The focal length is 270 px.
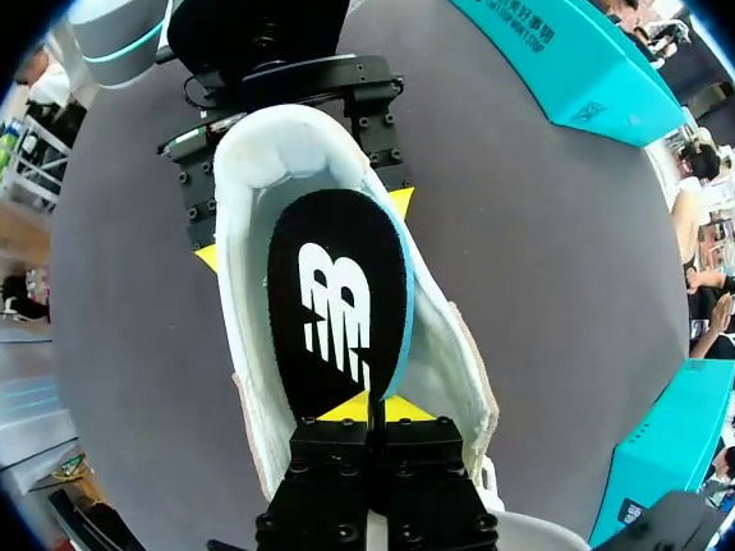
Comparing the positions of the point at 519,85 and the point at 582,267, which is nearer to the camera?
the point at 582,267

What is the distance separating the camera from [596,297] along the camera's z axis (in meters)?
0.195

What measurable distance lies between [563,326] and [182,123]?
0.409 metres

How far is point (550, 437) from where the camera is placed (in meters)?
0.172

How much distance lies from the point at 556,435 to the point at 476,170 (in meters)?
0.254

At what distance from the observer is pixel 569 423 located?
175mm

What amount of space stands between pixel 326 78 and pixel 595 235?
0.280 meters

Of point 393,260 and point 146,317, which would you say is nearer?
point 393,260

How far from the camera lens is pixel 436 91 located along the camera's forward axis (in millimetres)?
212

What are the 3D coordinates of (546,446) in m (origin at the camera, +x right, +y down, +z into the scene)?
(0.166, 0.157, 0.171)

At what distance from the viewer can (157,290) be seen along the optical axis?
167mm

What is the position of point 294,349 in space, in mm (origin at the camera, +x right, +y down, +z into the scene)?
(-28, 28, 99)

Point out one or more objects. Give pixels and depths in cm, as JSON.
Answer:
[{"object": "black insole", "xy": [334, 298], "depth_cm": 9.6}]

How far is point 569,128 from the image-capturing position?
0.226 meters

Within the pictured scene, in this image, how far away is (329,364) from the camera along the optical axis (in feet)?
0.324

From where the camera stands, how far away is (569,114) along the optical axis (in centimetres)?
19.7

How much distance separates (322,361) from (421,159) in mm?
171

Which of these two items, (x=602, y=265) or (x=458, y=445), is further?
(x=602, y=265)
